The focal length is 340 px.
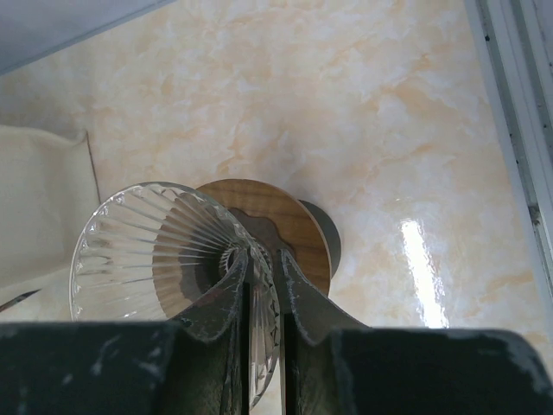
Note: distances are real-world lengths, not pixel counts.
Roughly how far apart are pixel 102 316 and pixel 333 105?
0.244 metres

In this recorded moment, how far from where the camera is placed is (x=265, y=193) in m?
0.178

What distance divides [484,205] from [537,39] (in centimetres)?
14.1

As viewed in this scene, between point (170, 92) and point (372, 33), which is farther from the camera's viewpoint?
point (170, 92)

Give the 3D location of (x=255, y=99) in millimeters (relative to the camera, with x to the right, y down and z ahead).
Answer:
(-20, -105, 321)

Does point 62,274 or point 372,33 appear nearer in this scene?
point 372,33

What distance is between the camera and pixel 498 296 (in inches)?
11.04

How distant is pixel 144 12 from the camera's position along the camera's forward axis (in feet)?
1.126

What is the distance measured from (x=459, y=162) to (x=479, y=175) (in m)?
0.019

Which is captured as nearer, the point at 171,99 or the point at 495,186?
the point at 495,186

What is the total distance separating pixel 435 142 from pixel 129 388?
0.306m

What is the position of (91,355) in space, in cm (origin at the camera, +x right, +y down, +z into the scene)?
(-1.8, 1.4, 3.2)

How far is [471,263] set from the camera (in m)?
0.284

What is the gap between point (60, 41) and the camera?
1.206 ft

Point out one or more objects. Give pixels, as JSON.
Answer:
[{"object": "ribbed clear cone", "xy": [147, 251]}, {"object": "wooden ring", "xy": [289, 216]}]

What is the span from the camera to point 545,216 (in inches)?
10.73

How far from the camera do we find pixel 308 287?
0.100m

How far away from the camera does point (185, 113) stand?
0.337 meters
